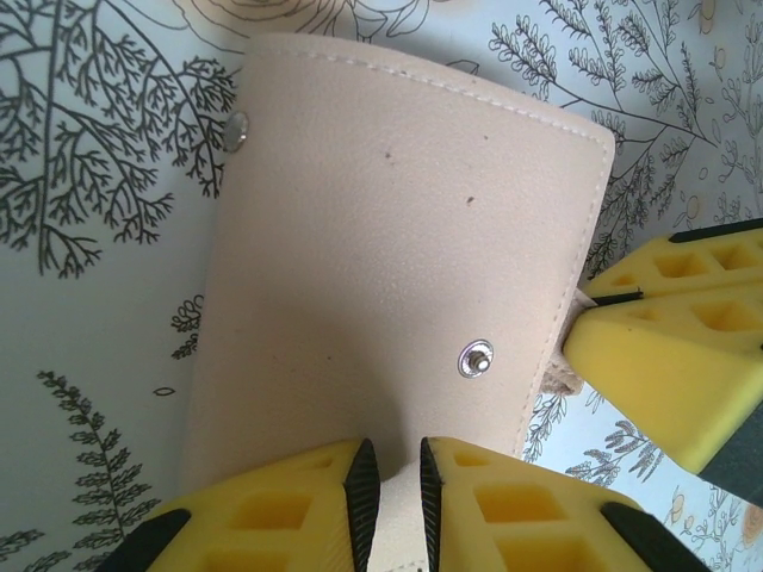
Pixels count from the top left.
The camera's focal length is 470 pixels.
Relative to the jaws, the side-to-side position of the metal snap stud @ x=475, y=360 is 1.7 cm right.
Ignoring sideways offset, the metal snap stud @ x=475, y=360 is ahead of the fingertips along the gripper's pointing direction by 1.1 cm.
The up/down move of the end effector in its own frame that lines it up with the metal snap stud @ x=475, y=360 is 1.6 cm up.
